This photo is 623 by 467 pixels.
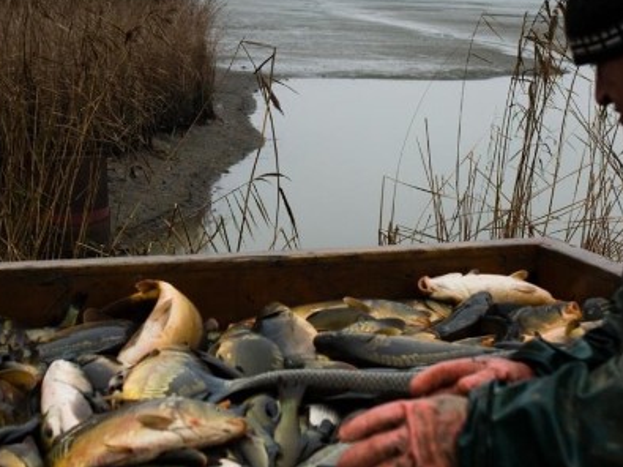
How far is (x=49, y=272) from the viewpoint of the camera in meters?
4.08

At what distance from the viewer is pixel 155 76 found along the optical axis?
1165 centimetres

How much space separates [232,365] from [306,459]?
67 centimetres

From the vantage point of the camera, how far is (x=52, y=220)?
19.7 feet

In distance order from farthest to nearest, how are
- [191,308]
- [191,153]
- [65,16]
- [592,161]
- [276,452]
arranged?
[191,153] > [65,16] > [592,161] > [191,308] > [276,452]

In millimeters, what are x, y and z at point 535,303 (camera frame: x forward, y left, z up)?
(4360, -873, -273)

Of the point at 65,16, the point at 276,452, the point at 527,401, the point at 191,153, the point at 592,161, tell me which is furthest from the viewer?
the point at 191,153

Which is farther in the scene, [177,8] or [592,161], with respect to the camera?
[177,8]

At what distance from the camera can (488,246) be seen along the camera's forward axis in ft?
15.6

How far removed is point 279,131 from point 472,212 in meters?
8.96

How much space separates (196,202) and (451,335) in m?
6.83

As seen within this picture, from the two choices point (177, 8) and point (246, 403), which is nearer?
point (246, 403)

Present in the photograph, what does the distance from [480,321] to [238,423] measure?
141 cm

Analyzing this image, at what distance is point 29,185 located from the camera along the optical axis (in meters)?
6.00

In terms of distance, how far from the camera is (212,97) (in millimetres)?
13365

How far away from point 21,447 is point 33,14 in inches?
221

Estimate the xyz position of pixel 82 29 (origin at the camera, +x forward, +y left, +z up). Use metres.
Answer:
(7.34, 1.52, 1.36)

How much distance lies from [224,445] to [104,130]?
5.15 meters

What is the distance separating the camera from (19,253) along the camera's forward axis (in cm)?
606

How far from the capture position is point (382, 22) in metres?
41.8

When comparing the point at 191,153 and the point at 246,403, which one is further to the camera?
the point at 191,153

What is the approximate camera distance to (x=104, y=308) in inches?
162

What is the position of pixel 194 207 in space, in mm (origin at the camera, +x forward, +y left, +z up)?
(10380, 1092, 244)
